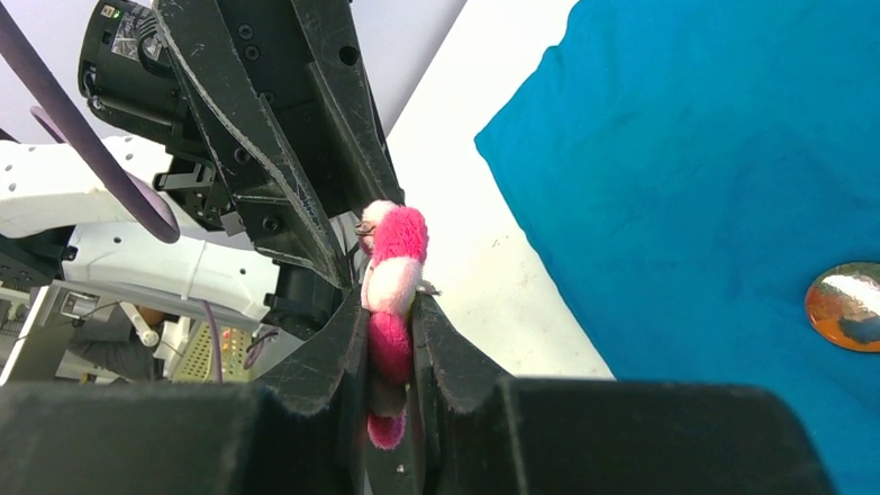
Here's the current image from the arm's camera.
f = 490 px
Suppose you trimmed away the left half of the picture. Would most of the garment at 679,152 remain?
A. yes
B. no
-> A. yes
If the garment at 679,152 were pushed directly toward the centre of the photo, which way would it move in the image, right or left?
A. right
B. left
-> B. left
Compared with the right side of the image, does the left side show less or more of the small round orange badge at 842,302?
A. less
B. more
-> A. less
